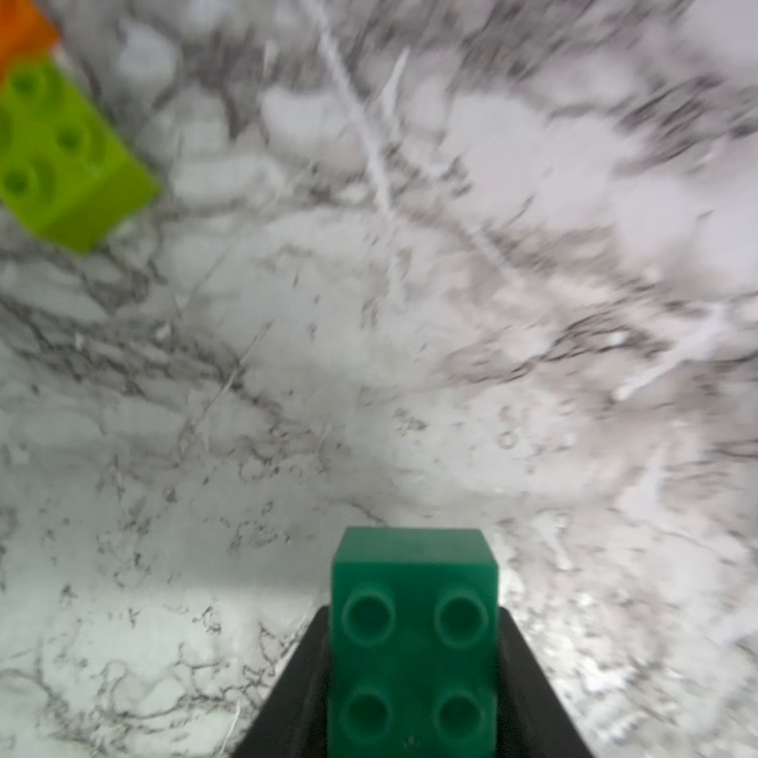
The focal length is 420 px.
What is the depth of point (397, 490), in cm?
12.8
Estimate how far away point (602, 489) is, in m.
0.132
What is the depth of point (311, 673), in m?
0.071
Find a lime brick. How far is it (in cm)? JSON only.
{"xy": [35, 138], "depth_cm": 10.2}
